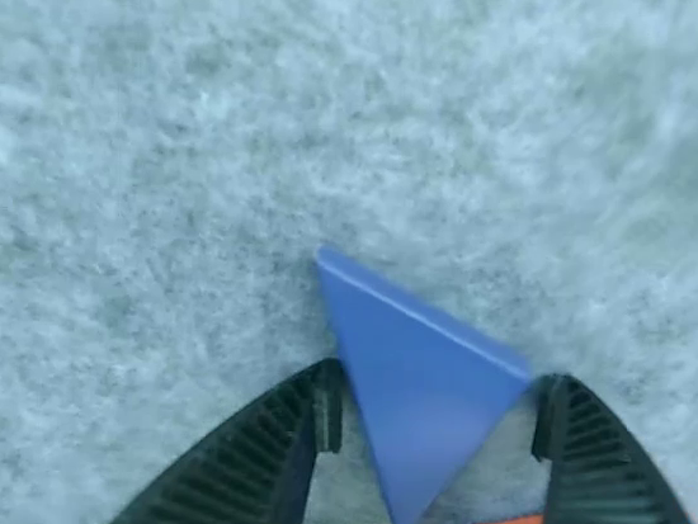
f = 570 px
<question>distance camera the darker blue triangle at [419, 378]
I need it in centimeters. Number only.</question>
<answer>10.3</answer>
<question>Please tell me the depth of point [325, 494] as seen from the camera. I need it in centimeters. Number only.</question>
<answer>12.8</answer>
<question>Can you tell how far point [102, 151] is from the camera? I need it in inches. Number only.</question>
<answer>4.2</answer>
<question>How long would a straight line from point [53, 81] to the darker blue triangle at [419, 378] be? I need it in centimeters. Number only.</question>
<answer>8.3</answer>
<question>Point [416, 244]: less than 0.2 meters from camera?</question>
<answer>yes</answer>
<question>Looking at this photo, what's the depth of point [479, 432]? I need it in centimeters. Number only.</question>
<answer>10.5</answer>
